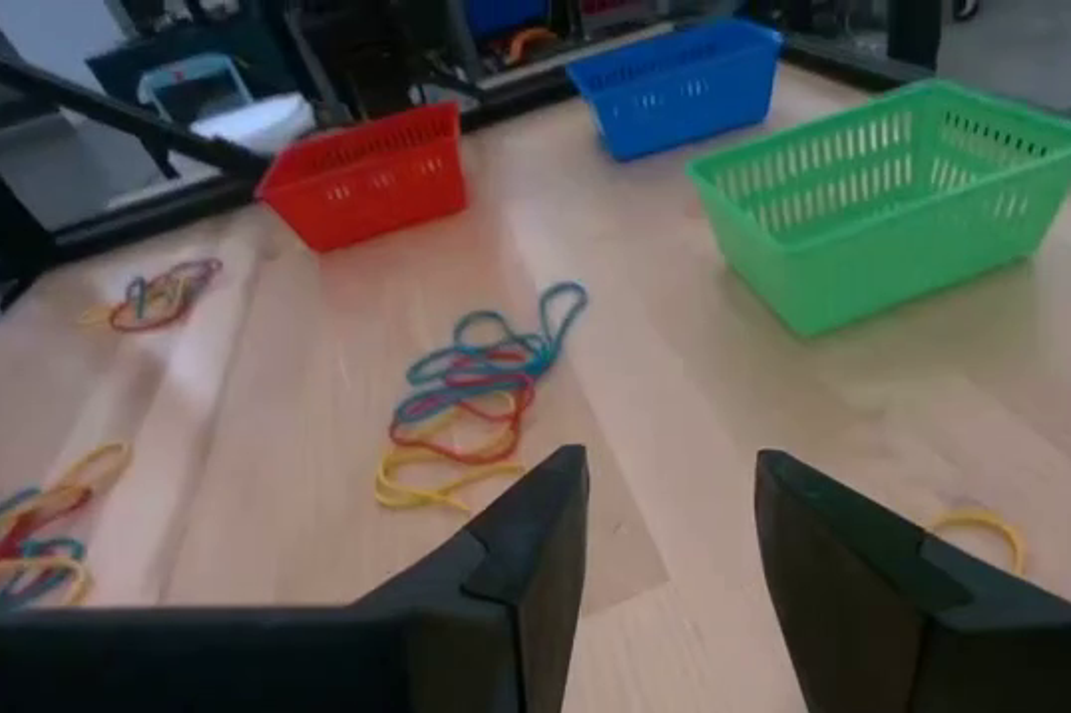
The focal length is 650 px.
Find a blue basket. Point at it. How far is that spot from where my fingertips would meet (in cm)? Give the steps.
Where the fingertips would meet: at (678, 471), depth ≈ 10.9 cm
Blue basket: at (677, 88), depth ≈ 46.7 cm
Ahead = object depth − fingertip depth = 46.7 − 10.9 = 35.8 cm
Right of the fingertips ≈ 3.5 cm
Down from the fingertips ≈ -21.7 cm
Total distance = √(ahead² + right² + down²) = √(35.8² + 3.5² + (-21.7)²) = 42.0 cm
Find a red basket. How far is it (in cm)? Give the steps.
Pixel: (359, 182)
Opposite edges: (273, 208), (459, 155)
Apparent size = √((459 − 273)² + (208 − 155)²) = 193 px
Physical size ≈ 13.7 cm
Depth = focal length × physical size ÷ apparent size = 650 × 13.7 ÷ 193 = 46.1 cm
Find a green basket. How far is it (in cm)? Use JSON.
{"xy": [872, 182], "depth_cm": 35.8}
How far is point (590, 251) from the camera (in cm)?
40.1
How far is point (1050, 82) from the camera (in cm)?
242.8
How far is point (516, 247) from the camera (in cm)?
42.7
